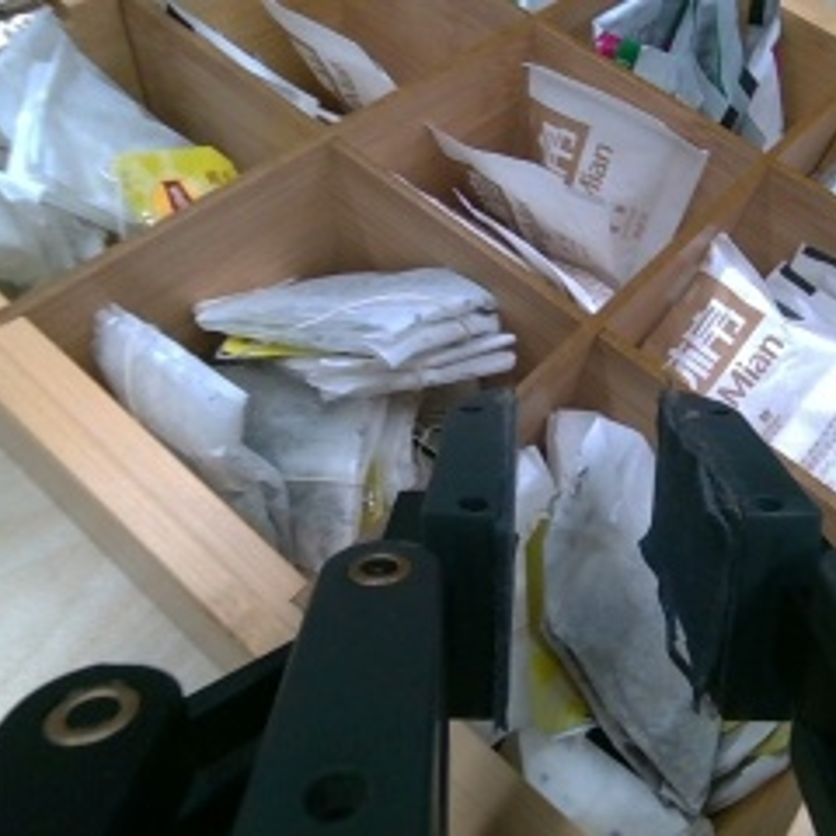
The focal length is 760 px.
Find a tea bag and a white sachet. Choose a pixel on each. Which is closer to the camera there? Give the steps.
Tea bag: at (175, 391), depth ≈ 12.1 cm
White sachet: at (353, 78), depth ≈ 19.1 cm
Comparison: 12.1 < 19.1
Closer: tea bag
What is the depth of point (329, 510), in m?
0.133
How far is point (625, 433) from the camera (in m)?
0.130
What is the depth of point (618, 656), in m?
0.112
